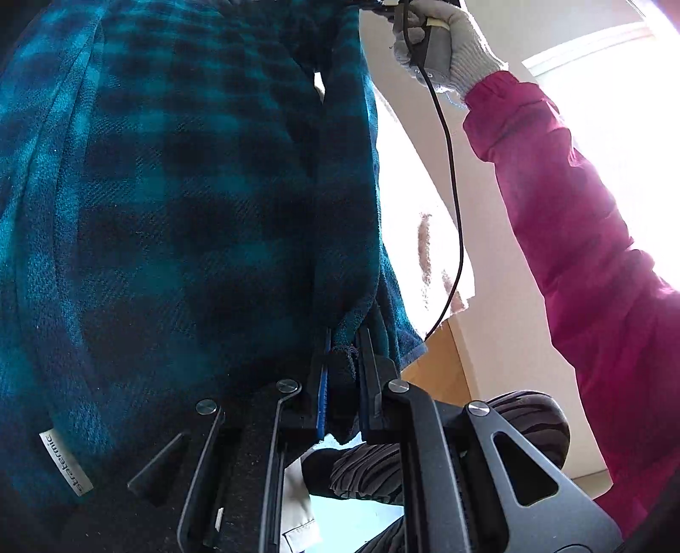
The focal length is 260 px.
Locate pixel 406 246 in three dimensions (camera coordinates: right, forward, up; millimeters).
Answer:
(85, 329, 30)

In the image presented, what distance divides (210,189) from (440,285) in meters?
0.326

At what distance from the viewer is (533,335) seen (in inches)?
37.20

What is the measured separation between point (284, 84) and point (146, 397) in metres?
0.300

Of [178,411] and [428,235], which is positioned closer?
[178,411]

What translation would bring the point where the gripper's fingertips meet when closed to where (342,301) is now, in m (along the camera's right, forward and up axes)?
(0.001, 0.008, 0.018)

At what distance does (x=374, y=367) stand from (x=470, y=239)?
1130 mm

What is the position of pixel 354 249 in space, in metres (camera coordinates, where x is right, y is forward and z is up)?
(0.008, 0.145, 0.012)

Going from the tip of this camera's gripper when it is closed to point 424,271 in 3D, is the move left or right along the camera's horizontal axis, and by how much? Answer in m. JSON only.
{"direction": "right", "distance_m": 0.114}

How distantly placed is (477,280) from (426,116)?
80.1 centimetres

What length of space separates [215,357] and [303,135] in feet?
0.658

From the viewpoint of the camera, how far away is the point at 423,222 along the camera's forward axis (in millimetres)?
402

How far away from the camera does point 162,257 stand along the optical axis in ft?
0.363

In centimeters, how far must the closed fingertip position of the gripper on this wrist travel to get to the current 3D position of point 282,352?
3.6

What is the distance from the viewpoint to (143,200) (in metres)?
0.109

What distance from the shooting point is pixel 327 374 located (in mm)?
92

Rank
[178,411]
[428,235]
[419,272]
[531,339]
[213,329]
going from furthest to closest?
[531,339] → [428,235] → [419,272] → [213,329] → [178,411]

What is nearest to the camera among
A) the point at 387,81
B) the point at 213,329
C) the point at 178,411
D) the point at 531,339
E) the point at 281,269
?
the point at 178,411

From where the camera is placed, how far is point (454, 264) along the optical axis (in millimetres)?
452

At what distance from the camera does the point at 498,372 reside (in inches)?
42.87

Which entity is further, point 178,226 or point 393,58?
point 393,58

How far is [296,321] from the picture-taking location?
6.07 inches

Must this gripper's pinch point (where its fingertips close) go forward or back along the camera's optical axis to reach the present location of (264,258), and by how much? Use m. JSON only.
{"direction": "forward", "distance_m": 0.024}

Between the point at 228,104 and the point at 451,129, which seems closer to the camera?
the point at 228,104

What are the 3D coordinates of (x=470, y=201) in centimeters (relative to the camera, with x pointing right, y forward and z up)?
(56.7, 102.0, 30.0)

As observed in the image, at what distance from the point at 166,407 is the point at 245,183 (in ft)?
0.467

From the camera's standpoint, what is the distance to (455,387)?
1.100 metres
